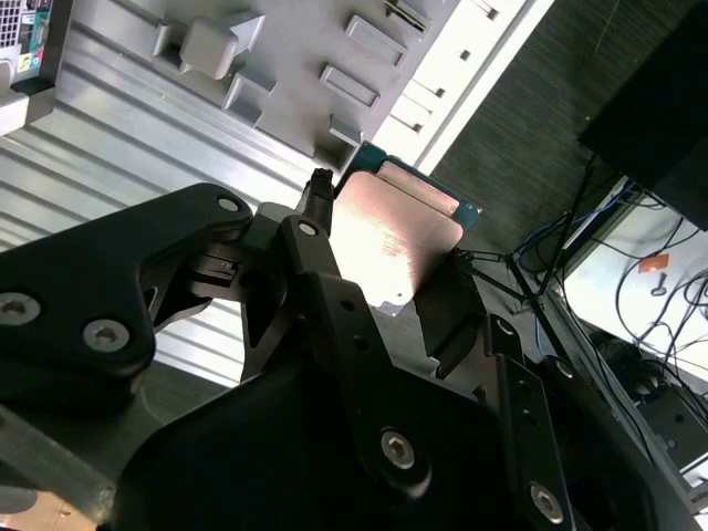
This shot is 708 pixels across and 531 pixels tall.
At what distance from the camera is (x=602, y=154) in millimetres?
1186

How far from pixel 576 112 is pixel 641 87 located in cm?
16.2

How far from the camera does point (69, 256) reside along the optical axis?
71mm

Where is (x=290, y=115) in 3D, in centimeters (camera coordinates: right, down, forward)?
(-6.1, -14.6, 43.3)

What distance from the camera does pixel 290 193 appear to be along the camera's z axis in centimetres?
48.7

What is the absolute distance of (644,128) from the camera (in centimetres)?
108.5

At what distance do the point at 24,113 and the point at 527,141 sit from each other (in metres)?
1.261

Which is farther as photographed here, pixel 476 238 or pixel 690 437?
pixel 690 437

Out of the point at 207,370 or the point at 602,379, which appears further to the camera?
the point at 602,379

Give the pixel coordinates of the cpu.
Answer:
[394, 238]

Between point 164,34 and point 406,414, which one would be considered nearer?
point 406,414

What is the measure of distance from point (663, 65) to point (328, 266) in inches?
55.18

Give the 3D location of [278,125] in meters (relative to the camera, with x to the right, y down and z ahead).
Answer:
(-0.074, -0.138, 0.439)

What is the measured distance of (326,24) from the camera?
0.389 metres

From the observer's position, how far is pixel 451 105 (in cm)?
43.6

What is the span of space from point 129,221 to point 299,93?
0.372 meters

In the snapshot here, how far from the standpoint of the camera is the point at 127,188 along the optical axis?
0.481m

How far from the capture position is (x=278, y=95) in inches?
16.65
